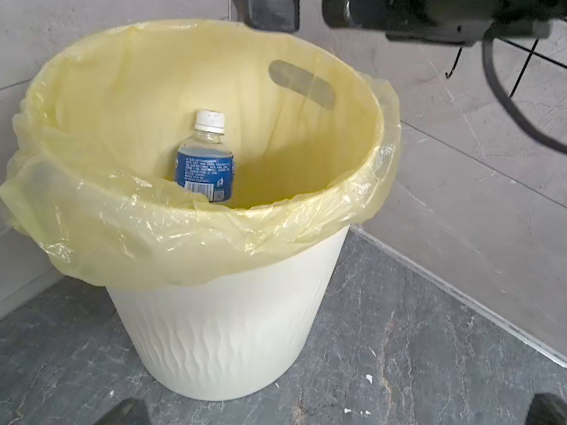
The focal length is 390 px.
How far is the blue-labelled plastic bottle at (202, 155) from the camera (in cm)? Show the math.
Actual size ≈ 5.9 cm
Opposite edges: (176, 154), (233, 157)
Apparent size = √((233 − 176)² + (157 − 154)²) = 57 px
Depth = focal length × actual size / apparent size = 390 × 5.9 / 57 = 40.4 cm
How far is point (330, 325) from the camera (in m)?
0.521
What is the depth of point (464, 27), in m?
0.163
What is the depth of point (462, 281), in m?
0.652
